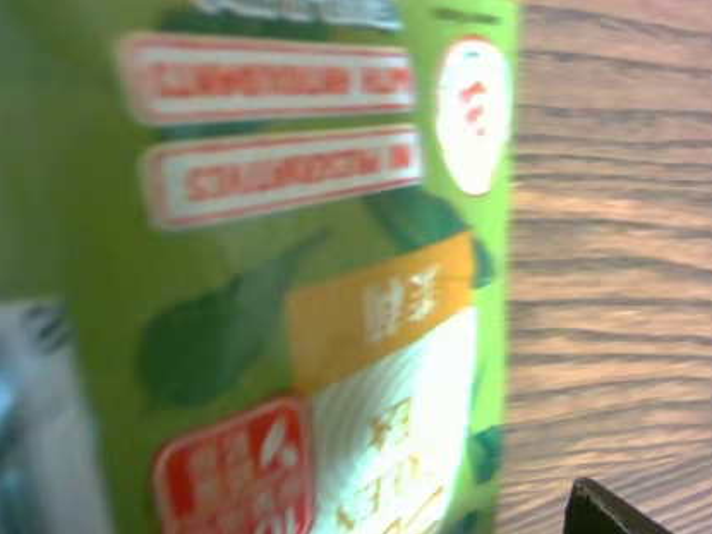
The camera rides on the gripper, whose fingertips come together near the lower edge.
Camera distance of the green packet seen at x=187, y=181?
The camera is 7.1 cm from the green packet.
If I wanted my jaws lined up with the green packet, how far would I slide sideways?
Close to 2.4 cm left.
